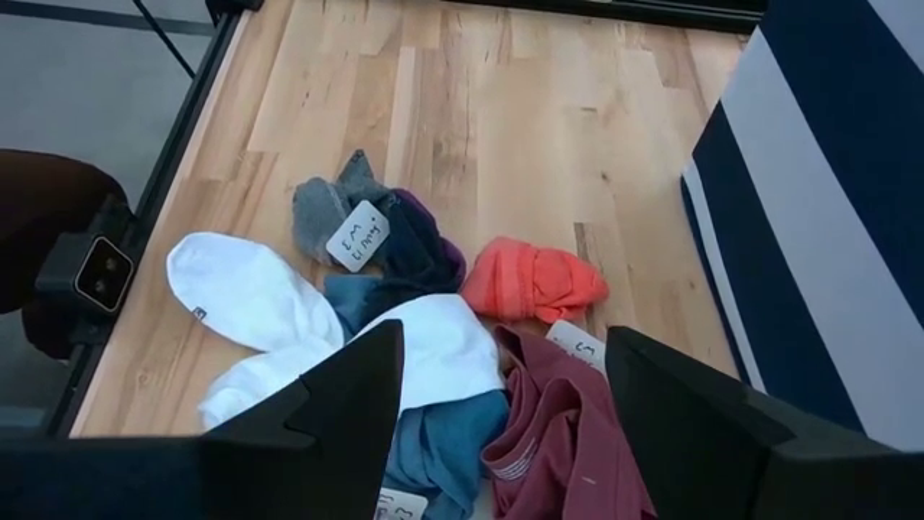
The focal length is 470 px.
the white cloth at (238, 288) width, estimated:
6.9 cm
the white cloth at (238, 288) longest visible dimension:
12.1 cm
